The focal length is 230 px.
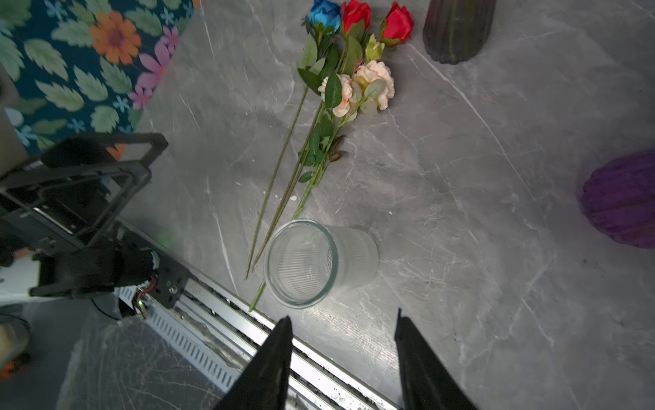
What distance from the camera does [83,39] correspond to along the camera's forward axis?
50.9 cm

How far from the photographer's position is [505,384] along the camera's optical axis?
0.962ft

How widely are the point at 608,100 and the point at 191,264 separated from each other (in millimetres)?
731

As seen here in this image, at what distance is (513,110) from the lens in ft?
1.167

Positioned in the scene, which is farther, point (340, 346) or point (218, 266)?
point (218, 266)

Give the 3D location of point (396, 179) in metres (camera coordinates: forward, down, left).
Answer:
(0.381, -0.029, -0.090)

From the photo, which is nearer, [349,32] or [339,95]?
[339,95]

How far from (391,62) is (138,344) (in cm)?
68.8

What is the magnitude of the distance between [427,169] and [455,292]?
17.7cm

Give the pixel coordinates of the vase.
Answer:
[319, 262]

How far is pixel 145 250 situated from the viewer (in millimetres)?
457

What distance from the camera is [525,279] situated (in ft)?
1.017

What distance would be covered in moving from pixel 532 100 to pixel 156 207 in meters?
0.733

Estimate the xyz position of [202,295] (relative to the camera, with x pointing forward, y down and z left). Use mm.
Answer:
(427, 170, 261)

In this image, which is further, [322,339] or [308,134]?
[308,134]

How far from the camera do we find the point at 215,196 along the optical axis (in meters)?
0.468

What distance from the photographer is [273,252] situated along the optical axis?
0.196 meters

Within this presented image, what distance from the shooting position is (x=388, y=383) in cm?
32.6
